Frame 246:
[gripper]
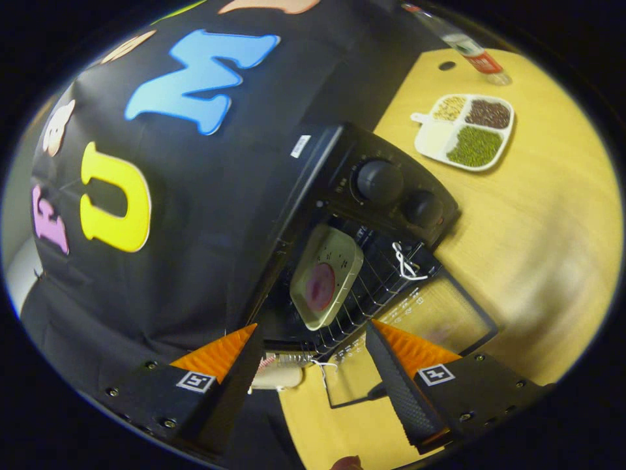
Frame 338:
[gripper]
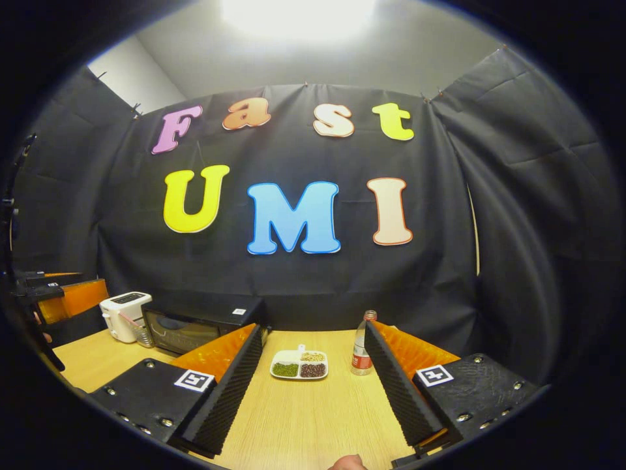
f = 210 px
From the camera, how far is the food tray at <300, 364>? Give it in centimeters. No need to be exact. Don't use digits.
Forty-five centimetres

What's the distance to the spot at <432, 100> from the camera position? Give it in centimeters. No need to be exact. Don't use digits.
Eighty centimetres

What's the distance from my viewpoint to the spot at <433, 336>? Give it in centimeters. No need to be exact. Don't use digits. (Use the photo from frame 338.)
Sixty-five centimetres

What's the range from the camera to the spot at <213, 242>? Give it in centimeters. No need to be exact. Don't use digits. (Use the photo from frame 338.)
Seventy centimetres

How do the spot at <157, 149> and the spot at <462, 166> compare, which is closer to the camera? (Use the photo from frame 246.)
The spot at <462, 166>

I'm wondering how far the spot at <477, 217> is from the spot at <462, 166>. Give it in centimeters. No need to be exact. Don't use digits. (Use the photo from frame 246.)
Eight centimetres

